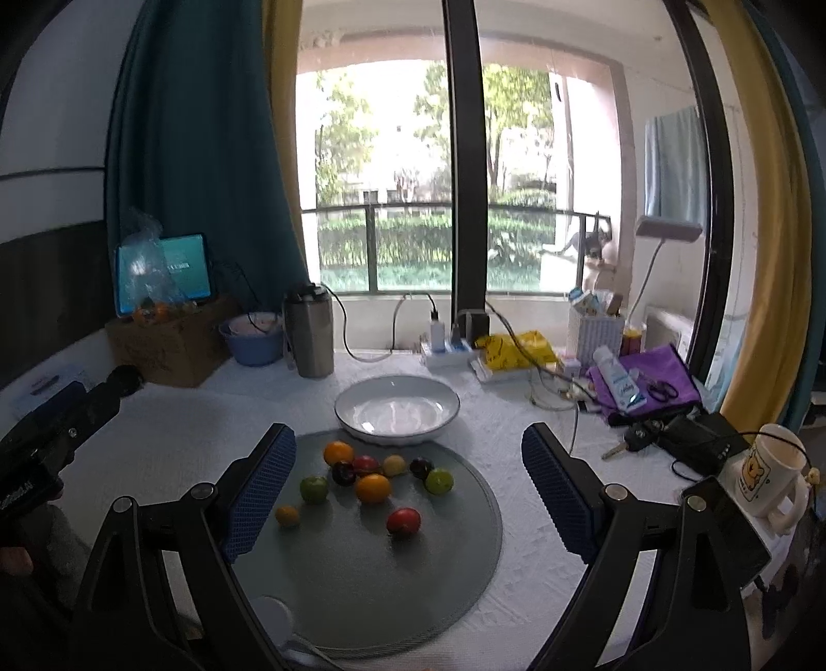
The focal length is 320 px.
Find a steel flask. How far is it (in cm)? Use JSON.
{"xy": [309, 333], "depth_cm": 55.5}
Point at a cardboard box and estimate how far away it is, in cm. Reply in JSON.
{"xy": [164, 341], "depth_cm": 47.0}
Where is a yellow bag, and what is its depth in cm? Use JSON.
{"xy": [511, 351], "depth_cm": 53.3}
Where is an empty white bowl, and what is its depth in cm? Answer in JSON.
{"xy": [396, 409], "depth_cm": 47.2}
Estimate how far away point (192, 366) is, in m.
0.505
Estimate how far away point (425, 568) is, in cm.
22.7
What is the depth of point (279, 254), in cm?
59.1
